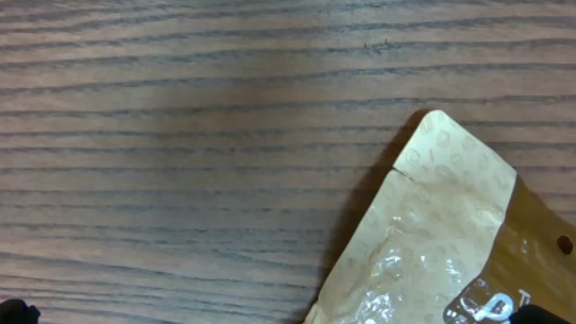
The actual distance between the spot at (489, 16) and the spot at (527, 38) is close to 1.7 cm.
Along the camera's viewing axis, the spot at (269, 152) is 17.9 cm out.
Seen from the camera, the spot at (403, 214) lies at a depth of 16.1 cm.
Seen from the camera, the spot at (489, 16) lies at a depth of 16.8 cm.
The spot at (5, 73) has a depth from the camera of 16.9 cm.
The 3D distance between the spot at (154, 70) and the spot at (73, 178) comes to 5.3 cm.
